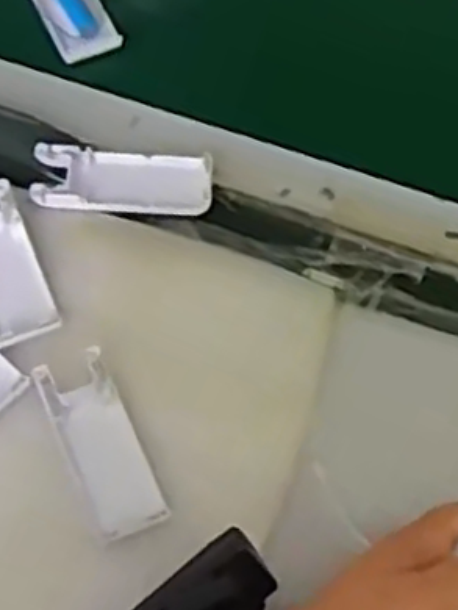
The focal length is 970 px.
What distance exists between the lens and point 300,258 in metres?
0.57

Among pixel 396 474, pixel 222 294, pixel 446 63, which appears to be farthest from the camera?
pixel 446 63

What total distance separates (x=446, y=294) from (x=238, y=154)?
151 mm

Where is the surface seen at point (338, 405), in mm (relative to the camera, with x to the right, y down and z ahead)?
(57, 53, 513)

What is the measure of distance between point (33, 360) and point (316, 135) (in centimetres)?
38.3

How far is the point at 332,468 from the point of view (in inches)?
19.44

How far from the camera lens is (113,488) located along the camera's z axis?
47.8 centimetres

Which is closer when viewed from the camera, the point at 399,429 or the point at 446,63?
the point at 399,429

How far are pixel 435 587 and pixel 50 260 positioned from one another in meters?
0.28

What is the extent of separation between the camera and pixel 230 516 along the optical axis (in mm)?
479

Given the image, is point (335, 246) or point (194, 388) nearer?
point (194, 388)

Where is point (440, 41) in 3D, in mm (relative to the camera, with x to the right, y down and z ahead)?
(164, -204, 806)

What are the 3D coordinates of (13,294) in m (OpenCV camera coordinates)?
(-0.120, -0.006, 0.539)

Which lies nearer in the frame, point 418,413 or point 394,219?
point 418,413

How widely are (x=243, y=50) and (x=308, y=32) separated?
55mm

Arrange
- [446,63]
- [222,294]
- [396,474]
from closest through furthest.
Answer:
[396,474], [222,294], [446,63]

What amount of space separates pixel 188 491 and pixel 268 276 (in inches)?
5.46

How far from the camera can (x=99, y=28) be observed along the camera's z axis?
0.66 m

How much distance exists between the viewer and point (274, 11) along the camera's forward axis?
0.76 m

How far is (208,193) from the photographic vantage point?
0.58m

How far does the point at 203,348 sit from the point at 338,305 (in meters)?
0.08

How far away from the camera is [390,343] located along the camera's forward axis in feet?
1.75

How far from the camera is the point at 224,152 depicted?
1.981 ft
